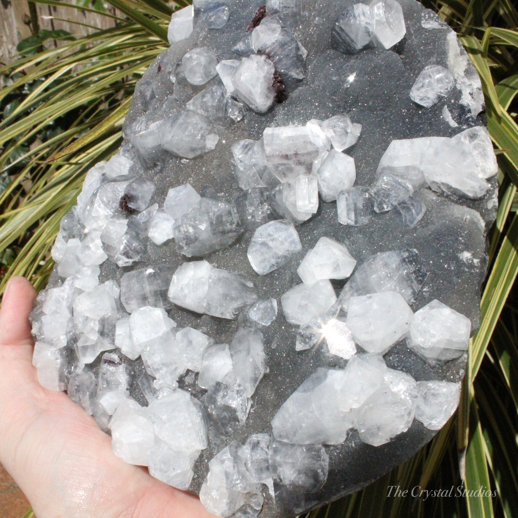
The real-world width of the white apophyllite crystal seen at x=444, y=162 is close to 2.7 centimetres.
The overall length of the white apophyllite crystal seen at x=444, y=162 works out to 5.9 centimetres.
